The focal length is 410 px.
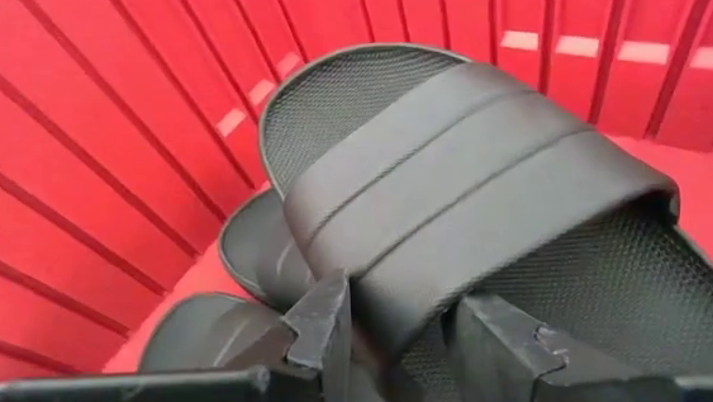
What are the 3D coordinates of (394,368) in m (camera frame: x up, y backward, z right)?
(-0.043, -0.103, 0.010)

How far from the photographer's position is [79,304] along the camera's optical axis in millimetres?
229

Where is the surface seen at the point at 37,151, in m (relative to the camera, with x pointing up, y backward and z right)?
(0.023, -0.194, -0.151)

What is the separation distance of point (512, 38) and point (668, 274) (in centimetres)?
17.3

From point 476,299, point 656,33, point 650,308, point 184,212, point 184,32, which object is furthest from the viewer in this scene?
point 184,212

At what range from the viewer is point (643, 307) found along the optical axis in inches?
4.62

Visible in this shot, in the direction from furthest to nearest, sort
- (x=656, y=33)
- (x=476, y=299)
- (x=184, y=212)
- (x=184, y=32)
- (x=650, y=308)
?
(x=184, y=212) → (x=184, y=32) → (x=656, y=33) → (x=650, y=308) → (x=476, y=299)

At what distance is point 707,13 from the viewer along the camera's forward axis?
180 mm

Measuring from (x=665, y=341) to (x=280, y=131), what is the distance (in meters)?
0.144

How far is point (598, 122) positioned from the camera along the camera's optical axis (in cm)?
24.8

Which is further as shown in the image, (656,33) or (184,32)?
(184,32)

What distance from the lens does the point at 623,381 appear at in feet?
0.139

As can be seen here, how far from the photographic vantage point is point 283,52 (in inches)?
11.80

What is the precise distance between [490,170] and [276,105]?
93mm

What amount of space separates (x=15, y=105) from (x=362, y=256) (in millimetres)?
180

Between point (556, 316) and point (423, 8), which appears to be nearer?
point (556, 316)

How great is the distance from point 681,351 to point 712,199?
135mm

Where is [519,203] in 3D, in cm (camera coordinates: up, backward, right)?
(-0.1, -10.0, 4.0)

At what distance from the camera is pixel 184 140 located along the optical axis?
255 mm

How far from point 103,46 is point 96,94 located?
0.024 meters

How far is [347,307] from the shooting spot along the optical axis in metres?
0.089

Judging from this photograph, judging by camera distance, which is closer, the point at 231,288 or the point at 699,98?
the point at 699,98

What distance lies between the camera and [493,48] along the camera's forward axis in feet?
0.842
